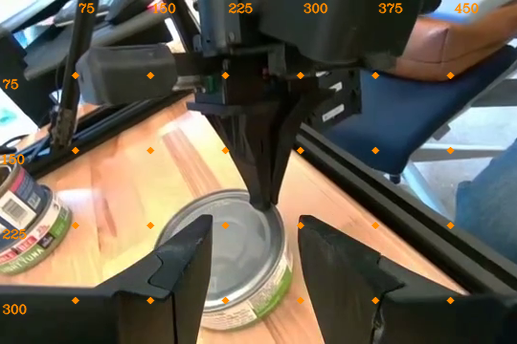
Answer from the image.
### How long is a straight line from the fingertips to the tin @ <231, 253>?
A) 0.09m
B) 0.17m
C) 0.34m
A

